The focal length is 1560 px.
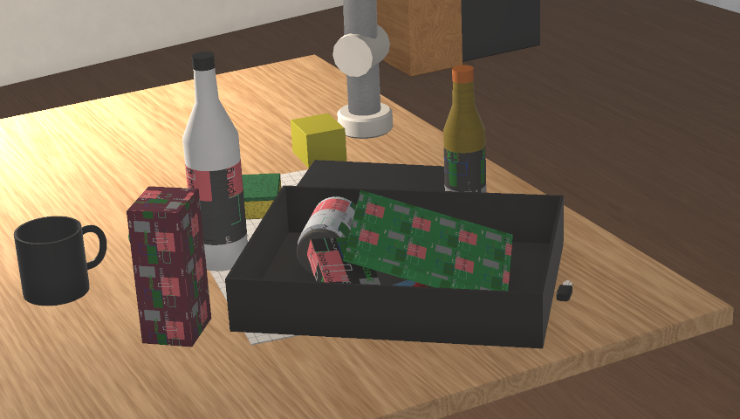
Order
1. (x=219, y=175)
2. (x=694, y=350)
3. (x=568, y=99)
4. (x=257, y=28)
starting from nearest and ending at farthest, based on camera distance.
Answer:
(x=219, y=175), (x=694, y=350), (x=568, y=99), (x=257, y=28)

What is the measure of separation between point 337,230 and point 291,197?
15.7 cm

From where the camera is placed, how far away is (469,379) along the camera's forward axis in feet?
6.121

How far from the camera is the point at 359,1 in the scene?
2519mm

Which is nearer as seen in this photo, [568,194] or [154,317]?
[154,317]

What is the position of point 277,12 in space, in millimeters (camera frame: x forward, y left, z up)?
(5978, 356, 753)

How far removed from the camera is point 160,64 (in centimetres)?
557.7

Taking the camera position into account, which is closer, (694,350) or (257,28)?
(694,350)

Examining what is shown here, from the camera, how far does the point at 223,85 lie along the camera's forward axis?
2875 mm

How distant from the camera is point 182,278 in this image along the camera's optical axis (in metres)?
1.931

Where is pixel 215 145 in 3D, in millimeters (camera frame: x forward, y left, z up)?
(2087, 207, 86)

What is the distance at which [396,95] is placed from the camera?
5162mm

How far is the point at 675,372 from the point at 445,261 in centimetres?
154.9

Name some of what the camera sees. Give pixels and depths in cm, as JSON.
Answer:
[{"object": "plug", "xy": [565, 291], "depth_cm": 203.4}, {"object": "sponge", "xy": [260, 193], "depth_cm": 231.5}]

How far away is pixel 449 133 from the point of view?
87.22 inches

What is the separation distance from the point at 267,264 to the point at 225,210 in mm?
95

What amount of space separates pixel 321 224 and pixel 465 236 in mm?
194

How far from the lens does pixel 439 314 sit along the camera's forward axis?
1.930 m
